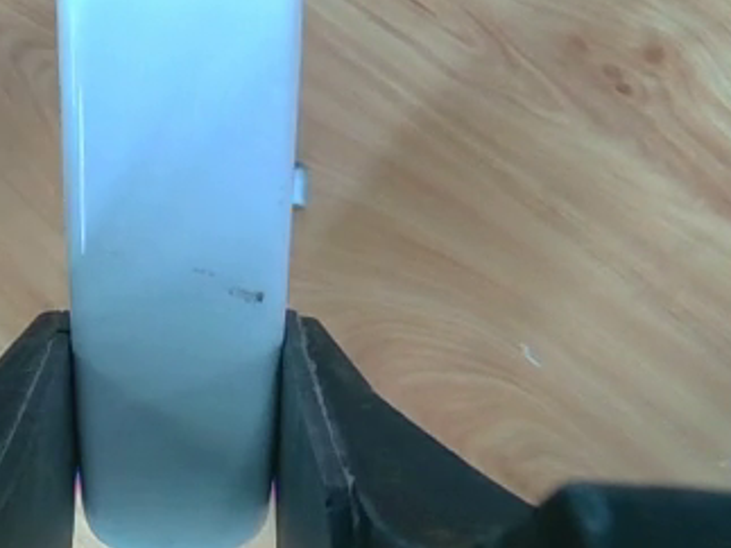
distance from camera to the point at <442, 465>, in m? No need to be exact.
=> 0.09 meters from the camera.
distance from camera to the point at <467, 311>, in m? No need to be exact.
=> 0.27 meters from the camera.
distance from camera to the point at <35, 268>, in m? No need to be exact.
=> 0.29 meters from the camera.
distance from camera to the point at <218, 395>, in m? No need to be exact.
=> 0.12 meters from the camera.
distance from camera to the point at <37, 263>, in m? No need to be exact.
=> 0.29 meters from the camera.
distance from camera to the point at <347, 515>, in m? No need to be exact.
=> 0.08 meters from the camera.
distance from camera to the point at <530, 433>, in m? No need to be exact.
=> Somewhere near 0.27 meters.
